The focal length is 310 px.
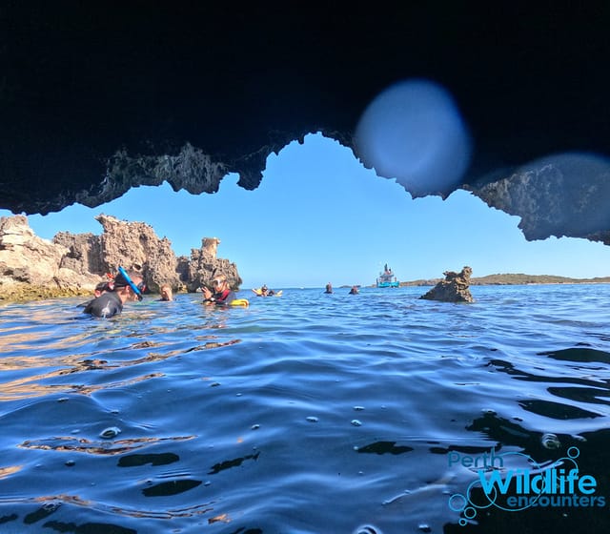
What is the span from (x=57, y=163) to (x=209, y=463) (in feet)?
22.7

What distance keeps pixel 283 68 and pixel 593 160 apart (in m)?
6.47

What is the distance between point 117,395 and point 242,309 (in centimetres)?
1067

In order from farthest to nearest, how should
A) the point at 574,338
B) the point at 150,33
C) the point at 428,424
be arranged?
the point at 574,338 > the point at 150,33 > the point at 428,424

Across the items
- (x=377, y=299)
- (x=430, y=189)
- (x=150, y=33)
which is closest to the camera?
(x=150, y=33)

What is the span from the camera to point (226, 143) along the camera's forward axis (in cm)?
722

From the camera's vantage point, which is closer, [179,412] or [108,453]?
[108,453]

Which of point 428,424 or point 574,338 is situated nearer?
point 428,424

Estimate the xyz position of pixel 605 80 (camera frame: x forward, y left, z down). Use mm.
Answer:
(4605, -4503, -2790)

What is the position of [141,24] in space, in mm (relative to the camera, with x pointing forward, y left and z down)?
(4242, 2255, -3346)

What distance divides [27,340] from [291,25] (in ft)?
24.9

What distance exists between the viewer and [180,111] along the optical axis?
600 cm

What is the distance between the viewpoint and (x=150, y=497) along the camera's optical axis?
5.38 feet

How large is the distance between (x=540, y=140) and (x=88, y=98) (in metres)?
8.30

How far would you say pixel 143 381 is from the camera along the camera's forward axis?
350cm

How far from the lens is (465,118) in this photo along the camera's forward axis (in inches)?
226

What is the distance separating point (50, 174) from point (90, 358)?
4256mm

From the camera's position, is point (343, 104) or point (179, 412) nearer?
point (179, 412)

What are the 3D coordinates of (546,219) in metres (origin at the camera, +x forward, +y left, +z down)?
(7.74, -6.08, -1.19)

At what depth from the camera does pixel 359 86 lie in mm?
5508

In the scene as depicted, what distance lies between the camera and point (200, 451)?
2.10 metres

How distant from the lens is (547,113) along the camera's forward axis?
538 cm

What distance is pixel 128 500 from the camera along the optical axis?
5.32ft
